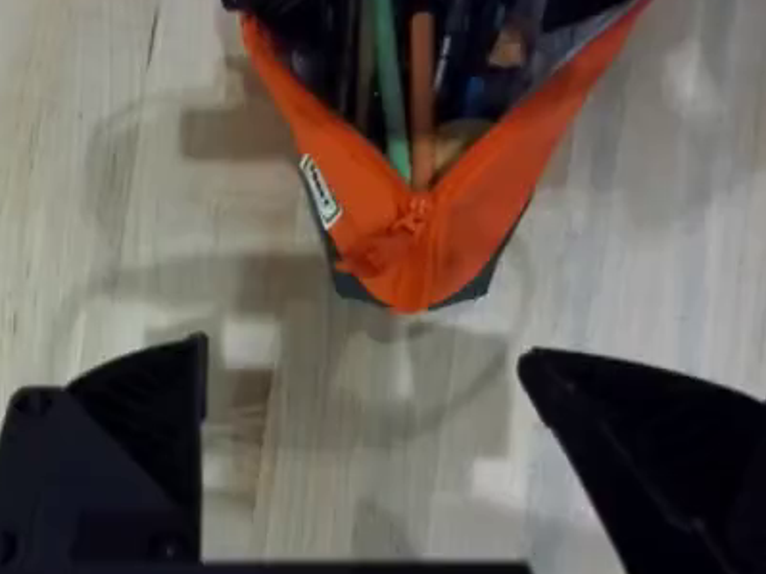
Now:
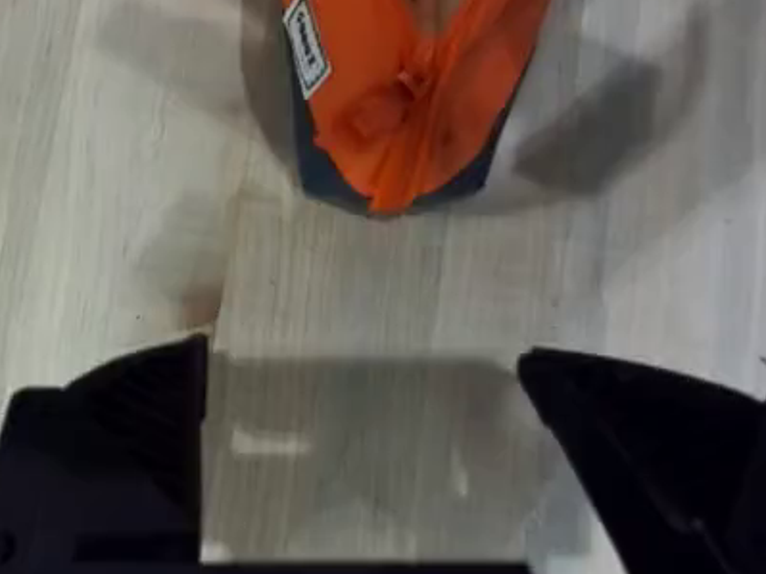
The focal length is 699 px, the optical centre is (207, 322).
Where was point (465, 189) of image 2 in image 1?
[472, 294]
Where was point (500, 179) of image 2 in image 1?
[501, 281]
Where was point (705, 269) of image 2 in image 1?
[664, 357]
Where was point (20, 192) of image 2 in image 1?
[96, 290]
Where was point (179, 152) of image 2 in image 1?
[232, 255]
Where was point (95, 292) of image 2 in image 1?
hidden
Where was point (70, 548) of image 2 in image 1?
on the gripper
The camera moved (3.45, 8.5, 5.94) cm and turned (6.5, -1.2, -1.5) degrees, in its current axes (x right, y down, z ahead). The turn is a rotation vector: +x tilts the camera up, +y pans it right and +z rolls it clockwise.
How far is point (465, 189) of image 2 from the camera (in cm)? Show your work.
Same point in image 1: (472, 294)
Lens distortion: small
With the camera's turn undone = (472, 294) rotated by (-6.5, 1.2, 1.5) degrees = (489, 381)
Parallax in y = 381 − 189 = 192 px
Pixels from centre = 381 − 322 = 59 px
Depth = (focal length × move down − pixels from centre × move ahead) ÷ parallax = (699 × 8.5 − 59 × 5.94) ÷ 192 = (5941.5 − 350.46) ÷ 192 = 5591.04 ÷ 192 = 29.1 cm
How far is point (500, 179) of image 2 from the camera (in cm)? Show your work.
Same point in image 1: (501, 281)
Lens distortion: small
With the camera's turn undone = (501, 281) rotated by (-6.5, 1.2, 1.5) degrees = (518, 368)
Parallax in y = 368 − 179 = 189 px
Pixels from centre = 368 − 322 = 46 px
Depth = (focal length × move down − pixels from centre × move ahead) ÷ parallax = (699 × 8.5 − 46 × 5.94) ÷ 189 = (5941.5 − 273.24) ÷ 189 = 5668.26 ÷ 189 = 30.0 cm
